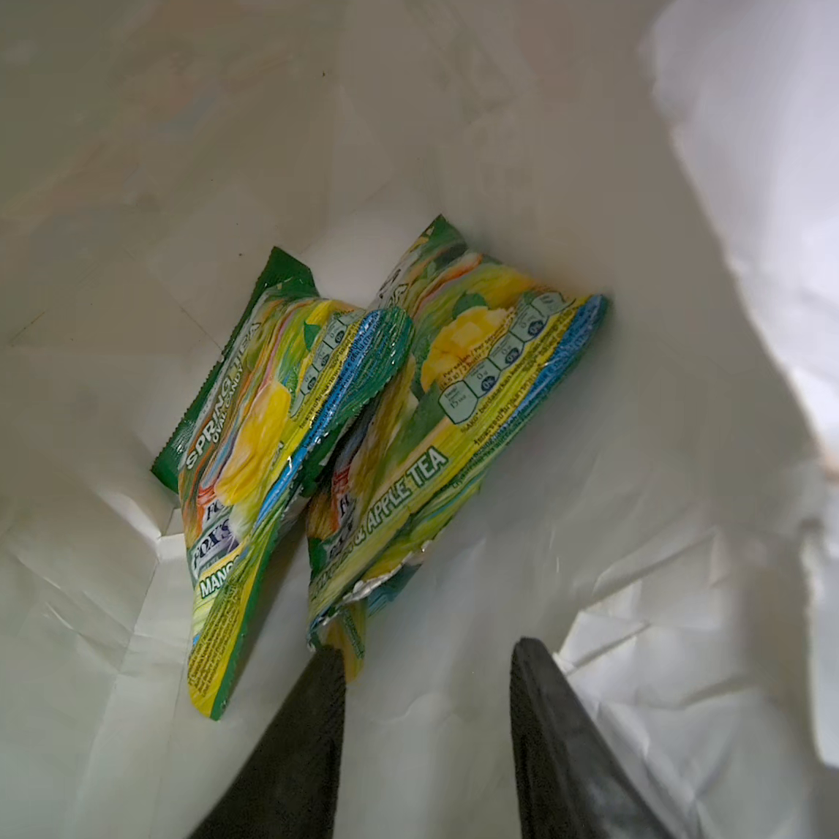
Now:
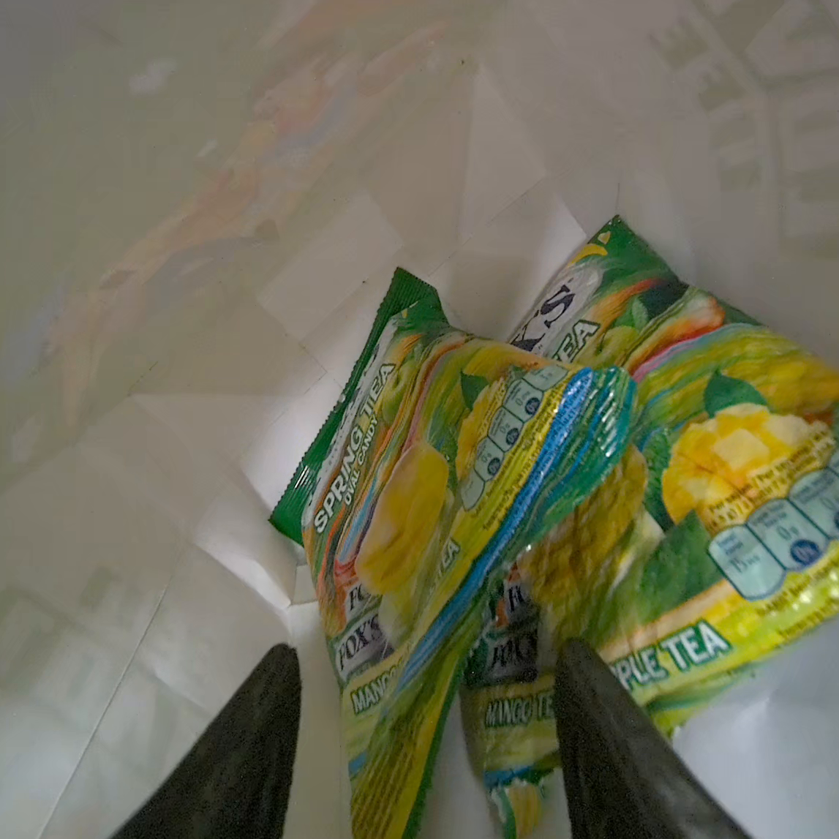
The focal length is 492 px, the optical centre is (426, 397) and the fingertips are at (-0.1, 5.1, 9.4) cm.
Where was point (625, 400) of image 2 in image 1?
[405, 325]
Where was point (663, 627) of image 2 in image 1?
[409, 461]
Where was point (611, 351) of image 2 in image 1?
[410, 297]
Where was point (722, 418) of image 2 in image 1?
[460, 318]
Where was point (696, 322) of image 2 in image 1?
[462, 267]
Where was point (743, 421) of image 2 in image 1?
[471, 317]
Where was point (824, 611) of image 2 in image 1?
[497, 419]
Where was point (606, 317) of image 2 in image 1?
[412, 278]
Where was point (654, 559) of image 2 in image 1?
[411, 421]
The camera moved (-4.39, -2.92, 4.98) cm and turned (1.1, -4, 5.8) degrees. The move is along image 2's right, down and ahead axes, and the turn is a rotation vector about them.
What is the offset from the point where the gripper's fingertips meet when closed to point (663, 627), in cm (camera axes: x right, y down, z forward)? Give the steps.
Same point in image 1: (409, 461)
Lens distortion: small
With the camera's turn undone = (409, 461) rotated by (-1.1, 4, -5.8) degrees = (450, 470)
Shift in x = 450 - 663 = -213 px
Pixels from centre = 450 - 426 = 24 px
Depth = (focal length * move right - pixels from centre * move ahead) / shift = (492 * (-4.39) - 24 * 4.98) / (-213) = (-2159.88 - 119.52) / (-213) = -2279.4 / (-213) = 10.7 cm
Right of the camera ~ 5.2 cm
Down from the camera ~ 4.7 cm
From the fingertips = (right, down, depth) - fingertips = (5.2, 4.7, 10.7) - (-0.1, 5.1, 9.4) = (5.3, -0.4, 1.3) cm
Between the fingers? no
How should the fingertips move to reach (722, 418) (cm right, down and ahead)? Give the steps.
Same point in image 1: (460, 318)
Lens distortion: small
With the camera's turn undone = (460, 318) rotated by (-1.1, 4, -5.8) degrees = (487, 322)
Shift in x = 487 - 722 = -235 px
Pixels from centre = 487 - 426 = 61 px
Depth = (focal length * move right - pixels from centre * move ahead) / shift = (492 * (-4.39) - 61 * 4.98) / (-235) = (-2159.88 - 303.78) / (-235) = -2463.66 / (-235) = 10.5 cm
Right of the camera = (x - centre x) * depth / focal length = (722 - 426) * 10.5 / 492 = 6.3 cm
Down from the camera = (y - centre y) * depth / focal length = (418 - 397) * 10.5 / 492 = 0.4 cm
From the fingertips = (right, down, depth) - fingertips = (6.3, 0.4, 10.5) - (-0.1, 5.1, 9.4) = (6.4, -4.7, 1.1) cm
Between the fingers? no
